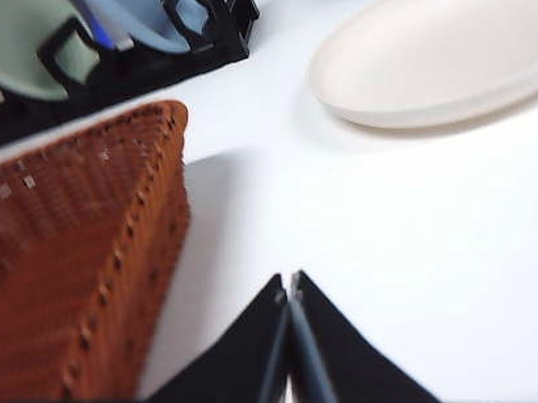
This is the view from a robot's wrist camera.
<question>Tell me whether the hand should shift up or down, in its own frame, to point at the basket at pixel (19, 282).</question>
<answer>Down.</answer>
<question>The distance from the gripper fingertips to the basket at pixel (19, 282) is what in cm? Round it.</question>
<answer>~33cm.</answer>
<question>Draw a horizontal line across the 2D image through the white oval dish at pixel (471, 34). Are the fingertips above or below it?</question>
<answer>Below.</answer>
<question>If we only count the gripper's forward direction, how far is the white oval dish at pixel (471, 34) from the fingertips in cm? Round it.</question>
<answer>~32cm.</answer>
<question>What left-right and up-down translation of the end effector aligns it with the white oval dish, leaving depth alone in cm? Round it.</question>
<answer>Right: 13cm, up: 1cm.</answer>
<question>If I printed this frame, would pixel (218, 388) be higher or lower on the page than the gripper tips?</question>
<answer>Lower.</answer>
